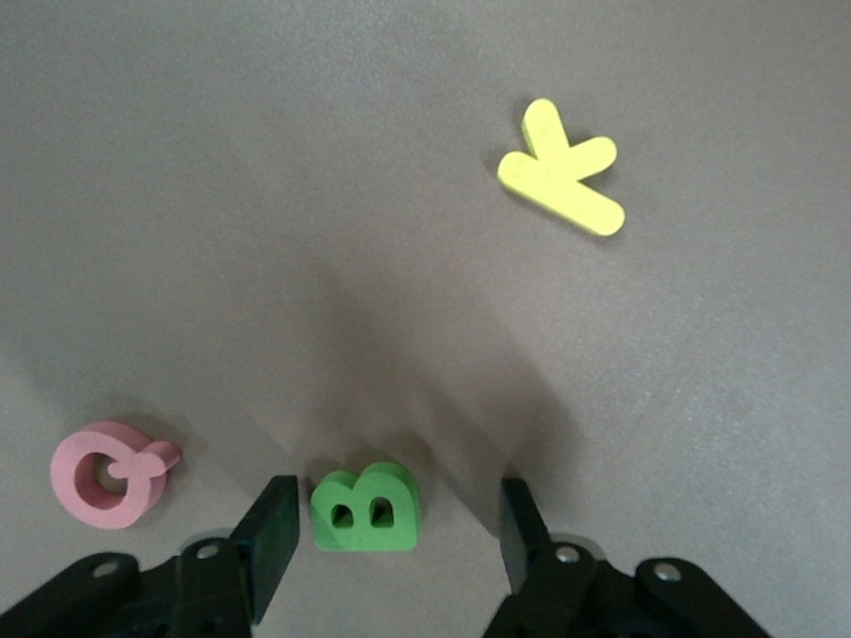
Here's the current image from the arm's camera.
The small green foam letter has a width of 3.2 cm.
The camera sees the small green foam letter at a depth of 14.6 cm.
